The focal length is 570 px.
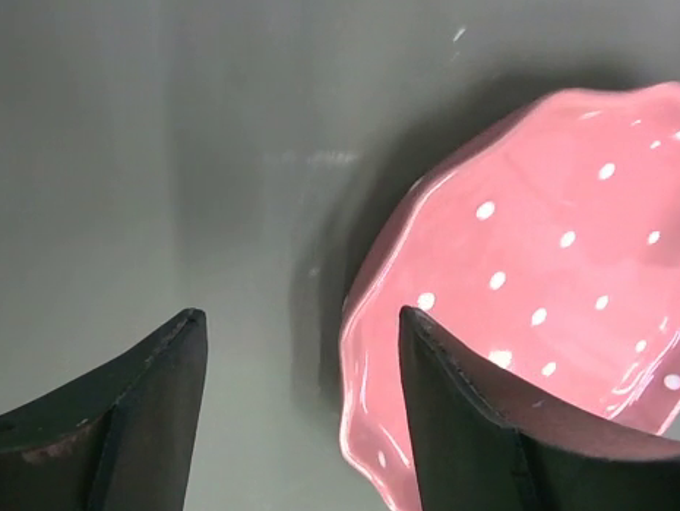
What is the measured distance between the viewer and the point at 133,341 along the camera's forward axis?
0.187 metres

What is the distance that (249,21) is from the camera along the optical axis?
0.522 ft

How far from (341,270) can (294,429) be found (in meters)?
0.072

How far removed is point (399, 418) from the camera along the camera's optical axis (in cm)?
23.2

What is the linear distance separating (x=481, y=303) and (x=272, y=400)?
0.293ft

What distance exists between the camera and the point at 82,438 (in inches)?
2.62

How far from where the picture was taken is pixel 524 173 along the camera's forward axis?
207 mm

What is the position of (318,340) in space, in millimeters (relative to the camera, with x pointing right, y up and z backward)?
(-9, -32, -216)

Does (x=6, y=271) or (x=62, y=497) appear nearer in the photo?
(x=62, y=497)

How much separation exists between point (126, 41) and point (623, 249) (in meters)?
0.206

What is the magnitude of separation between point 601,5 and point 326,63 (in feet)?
0.335

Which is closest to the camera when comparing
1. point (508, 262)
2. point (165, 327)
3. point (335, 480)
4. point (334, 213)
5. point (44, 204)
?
point (165, 327)

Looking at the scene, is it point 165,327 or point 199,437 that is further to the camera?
point 199,437

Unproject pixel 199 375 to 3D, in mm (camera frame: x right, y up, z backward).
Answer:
(-34, -29, -136)

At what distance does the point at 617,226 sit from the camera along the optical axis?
0.237 m

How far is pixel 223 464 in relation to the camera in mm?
225

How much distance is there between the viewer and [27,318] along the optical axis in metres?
0.170

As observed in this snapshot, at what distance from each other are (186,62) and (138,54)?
1.3 cm

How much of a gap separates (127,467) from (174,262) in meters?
0.106

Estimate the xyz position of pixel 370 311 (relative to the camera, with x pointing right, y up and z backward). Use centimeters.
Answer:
(1.1, -2.0, -20.5)

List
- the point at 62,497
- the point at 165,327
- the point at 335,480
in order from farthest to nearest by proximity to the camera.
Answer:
the point at 335,480 → the point at 165,327 → the point at 62,497

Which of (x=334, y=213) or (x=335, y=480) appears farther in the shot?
(x=335, y=480)

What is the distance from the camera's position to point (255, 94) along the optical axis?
0.168 meters
